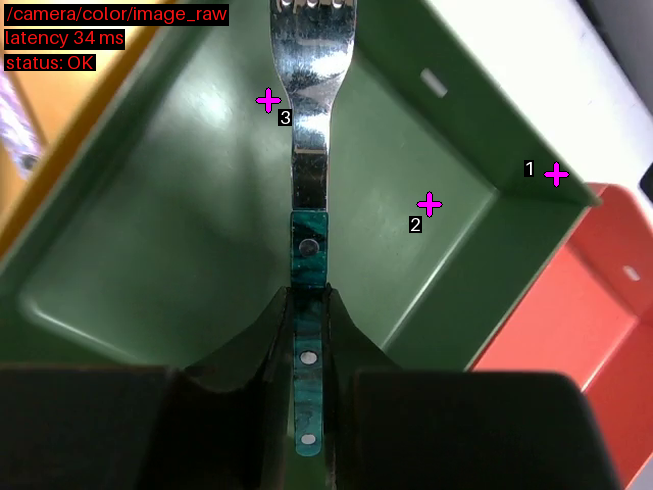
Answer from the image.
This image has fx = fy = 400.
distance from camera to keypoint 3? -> 189 millimetres
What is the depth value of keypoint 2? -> 232 millimetres
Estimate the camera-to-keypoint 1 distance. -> 182 millimetres
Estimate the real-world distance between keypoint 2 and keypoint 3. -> 106 millimetres
